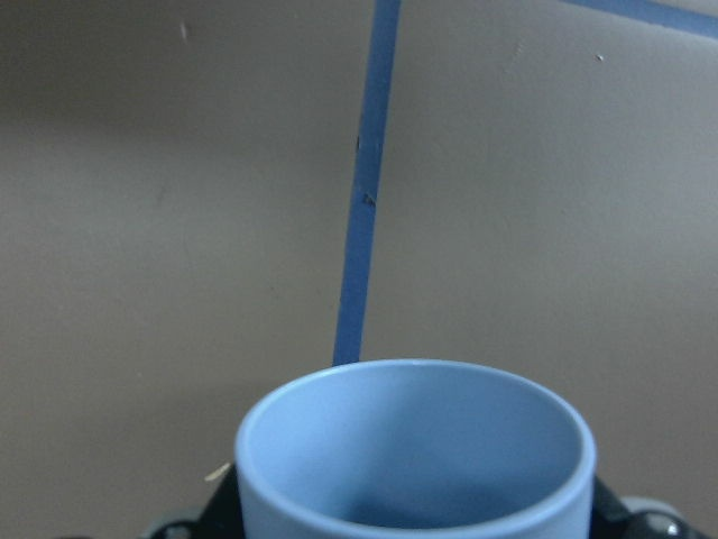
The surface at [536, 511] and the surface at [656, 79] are 19.9 cm apart.
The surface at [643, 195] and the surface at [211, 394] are 19.2 cm apart.
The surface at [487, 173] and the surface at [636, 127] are 7.2 cm apart.
